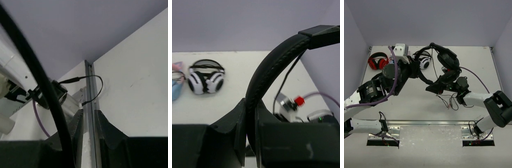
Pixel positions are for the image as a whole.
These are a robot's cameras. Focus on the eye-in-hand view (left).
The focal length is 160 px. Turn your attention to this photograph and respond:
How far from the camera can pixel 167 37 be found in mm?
469

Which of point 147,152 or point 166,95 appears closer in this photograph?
point 147,152

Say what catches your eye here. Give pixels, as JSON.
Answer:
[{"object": "thin black cable", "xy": [39, 78]}]

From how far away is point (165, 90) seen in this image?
14.28 inches

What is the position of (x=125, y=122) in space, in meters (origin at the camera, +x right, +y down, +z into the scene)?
(0.100, 0.093, 0.385)

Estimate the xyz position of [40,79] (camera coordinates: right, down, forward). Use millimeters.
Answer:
(-16, -2, 61)

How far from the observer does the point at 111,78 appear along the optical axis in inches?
21.14

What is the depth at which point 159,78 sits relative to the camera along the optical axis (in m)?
0.397

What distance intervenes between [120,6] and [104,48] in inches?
6.99

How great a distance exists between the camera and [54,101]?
0.065m

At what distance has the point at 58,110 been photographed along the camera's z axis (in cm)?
6.7

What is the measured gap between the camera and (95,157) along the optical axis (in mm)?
378

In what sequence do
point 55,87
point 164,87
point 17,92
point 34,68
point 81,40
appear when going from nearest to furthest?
point 34,68 < point 164,87 < point 55,87 < point 81,40 < point 17,92

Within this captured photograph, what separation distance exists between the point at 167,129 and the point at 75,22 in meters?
0.514

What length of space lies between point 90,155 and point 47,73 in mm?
502

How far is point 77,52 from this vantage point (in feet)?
2.386

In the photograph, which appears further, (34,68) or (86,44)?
(86,44)

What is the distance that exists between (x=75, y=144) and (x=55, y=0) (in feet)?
2.048
